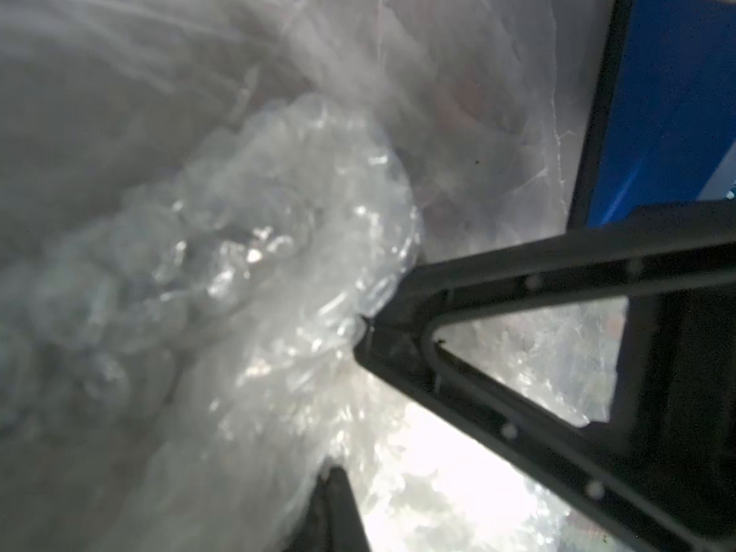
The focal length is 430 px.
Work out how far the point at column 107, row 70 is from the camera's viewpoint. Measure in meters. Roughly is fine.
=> 0.06
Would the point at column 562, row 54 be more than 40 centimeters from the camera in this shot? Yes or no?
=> no
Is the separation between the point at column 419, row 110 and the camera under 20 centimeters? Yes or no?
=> yes
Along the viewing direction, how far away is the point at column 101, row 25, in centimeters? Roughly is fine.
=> 6
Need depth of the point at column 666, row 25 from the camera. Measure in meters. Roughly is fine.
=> 0.19
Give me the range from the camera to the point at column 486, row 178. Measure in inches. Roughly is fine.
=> 6
